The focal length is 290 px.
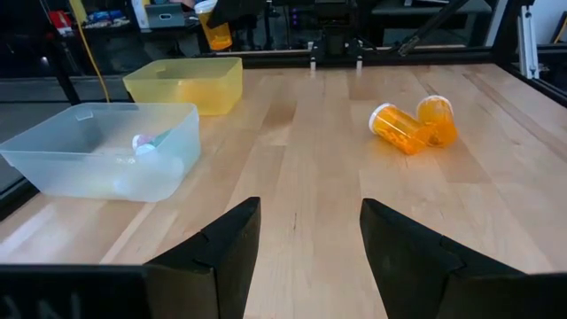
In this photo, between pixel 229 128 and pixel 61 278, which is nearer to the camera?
pixel 61 278

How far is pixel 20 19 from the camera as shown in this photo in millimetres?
2012

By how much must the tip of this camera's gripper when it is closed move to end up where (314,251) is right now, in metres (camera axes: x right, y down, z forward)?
(0.015, 0.059, 0.144)

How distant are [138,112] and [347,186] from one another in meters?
0.30

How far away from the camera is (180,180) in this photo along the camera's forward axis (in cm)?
34.6

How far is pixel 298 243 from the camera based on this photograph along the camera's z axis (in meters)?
0.26

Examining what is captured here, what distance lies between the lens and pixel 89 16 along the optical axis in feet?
7.23

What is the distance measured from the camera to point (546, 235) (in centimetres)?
25.3

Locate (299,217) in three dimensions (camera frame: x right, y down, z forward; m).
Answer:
(0.014, 0.055, 0.289)

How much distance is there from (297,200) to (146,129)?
24.9cm

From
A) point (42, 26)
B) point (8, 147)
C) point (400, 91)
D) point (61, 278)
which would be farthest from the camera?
point (42, 26)

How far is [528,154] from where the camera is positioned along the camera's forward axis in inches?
13.88

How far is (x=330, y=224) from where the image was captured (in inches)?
10.96

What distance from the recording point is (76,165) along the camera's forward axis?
0.30 meters

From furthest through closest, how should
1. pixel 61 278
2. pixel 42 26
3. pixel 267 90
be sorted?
1. pixel 42 26
2. pixel 267 90
3. pixel 61 278

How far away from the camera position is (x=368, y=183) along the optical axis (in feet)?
1.07

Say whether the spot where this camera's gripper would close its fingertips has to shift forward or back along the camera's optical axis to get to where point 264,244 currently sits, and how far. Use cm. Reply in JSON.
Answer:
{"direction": "forward", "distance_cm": 15.4}

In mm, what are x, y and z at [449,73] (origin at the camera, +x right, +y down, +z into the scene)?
(350, -189, 608)

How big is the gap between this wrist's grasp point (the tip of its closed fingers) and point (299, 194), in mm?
209

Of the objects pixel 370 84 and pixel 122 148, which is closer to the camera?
pixel 122 148

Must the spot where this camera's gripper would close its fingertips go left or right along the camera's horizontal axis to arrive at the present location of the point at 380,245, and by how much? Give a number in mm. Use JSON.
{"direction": "right", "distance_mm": 19}

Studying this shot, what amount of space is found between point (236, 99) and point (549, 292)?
0.54m

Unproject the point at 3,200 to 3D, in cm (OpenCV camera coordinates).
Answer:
(-31.1, 4.2, 31.3)

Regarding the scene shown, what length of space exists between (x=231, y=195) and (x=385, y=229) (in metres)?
0.26

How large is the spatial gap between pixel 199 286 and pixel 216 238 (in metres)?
0.02

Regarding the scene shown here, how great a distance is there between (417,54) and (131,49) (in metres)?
2.89

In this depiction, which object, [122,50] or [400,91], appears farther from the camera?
[122,50]
